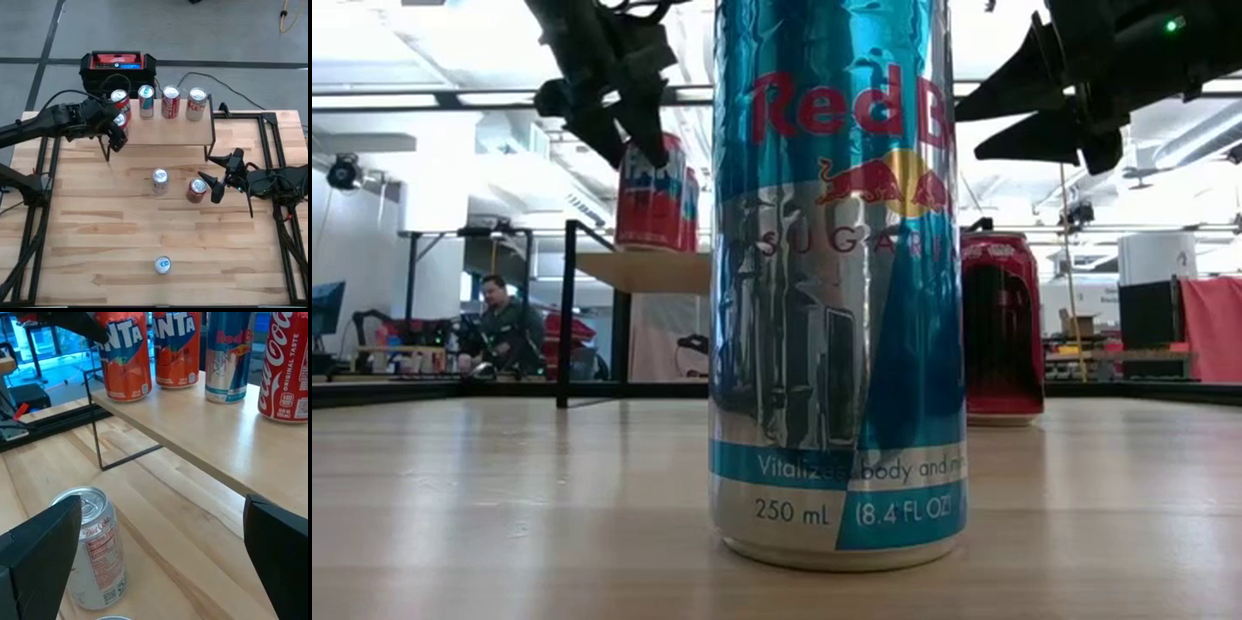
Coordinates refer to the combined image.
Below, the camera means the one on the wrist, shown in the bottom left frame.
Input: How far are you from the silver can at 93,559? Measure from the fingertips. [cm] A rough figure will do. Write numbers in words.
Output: Seventeen centimetres
